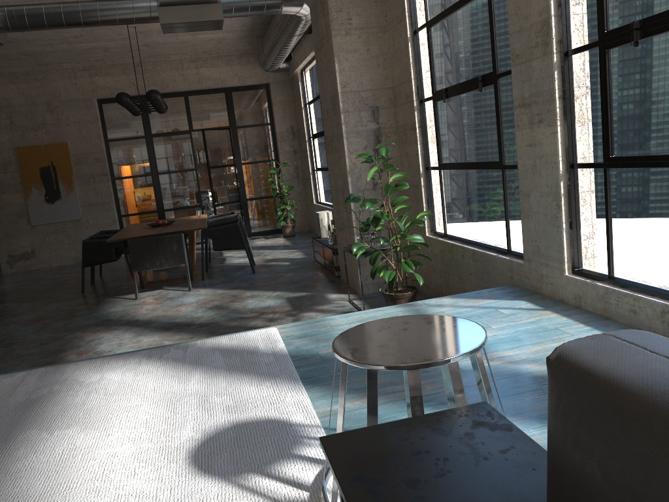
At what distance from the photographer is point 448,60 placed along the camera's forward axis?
4.73m

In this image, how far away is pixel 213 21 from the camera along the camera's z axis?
620 cm

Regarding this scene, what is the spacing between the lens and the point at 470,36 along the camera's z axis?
431cm

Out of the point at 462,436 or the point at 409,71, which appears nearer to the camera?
the point at 462,436

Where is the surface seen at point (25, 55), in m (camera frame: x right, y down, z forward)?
(-5.30, -3.35, 9.92)

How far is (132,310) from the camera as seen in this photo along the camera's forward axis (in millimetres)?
6694

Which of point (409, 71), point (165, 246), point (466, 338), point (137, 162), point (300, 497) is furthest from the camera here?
point (137, 162)

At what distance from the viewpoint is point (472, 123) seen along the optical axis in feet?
14.7

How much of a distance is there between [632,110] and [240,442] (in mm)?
2377

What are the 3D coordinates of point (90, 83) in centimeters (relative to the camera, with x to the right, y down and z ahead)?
(-468, -321, 1110)

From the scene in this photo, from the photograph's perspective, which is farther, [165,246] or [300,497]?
[165,246]

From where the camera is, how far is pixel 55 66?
10.9 meters

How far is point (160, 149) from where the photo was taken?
38.6 feet

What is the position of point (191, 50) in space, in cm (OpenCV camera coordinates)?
(-274, -385, 1114)

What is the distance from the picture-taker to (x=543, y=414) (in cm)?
214

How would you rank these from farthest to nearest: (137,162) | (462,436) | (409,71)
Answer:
(137,162), (409,71), (462,436)

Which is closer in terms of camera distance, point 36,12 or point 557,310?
point 557,310

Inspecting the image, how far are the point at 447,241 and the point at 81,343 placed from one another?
3.59 metres

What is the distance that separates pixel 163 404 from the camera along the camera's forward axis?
264cm

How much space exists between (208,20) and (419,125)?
2576 mm

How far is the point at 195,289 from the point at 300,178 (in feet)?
17.1

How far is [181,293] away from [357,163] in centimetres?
293

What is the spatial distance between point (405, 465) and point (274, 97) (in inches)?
448
